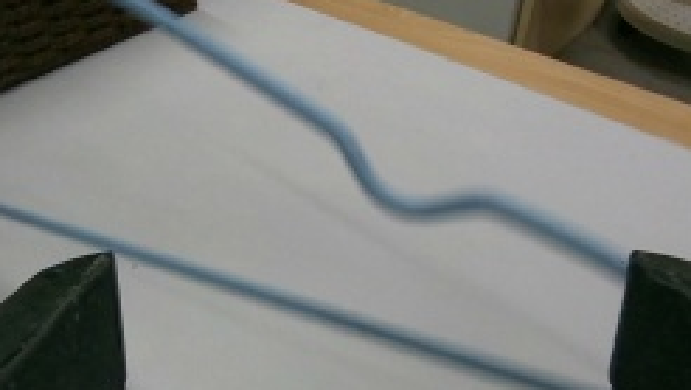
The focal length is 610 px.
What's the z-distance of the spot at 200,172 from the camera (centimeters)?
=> 36 cm
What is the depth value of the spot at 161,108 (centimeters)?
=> 42 cm
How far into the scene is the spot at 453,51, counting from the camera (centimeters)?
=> 53 cm
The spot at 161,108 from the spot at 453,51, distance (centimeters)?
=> 25 cm
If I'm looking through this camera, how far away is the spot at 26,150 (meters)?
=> 0.38 m
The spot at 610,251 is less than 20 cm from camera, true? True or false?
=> false
